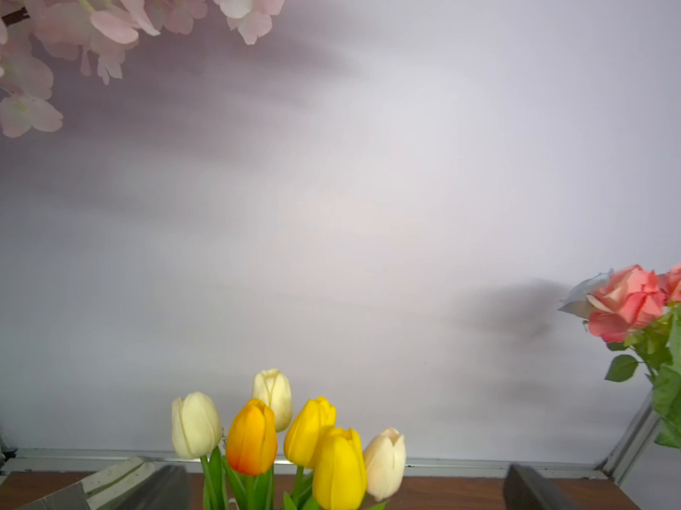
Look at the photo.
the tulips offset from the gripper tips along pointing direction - 8.6 centimetres
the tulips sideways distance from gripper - 2.4 centimetres to the left
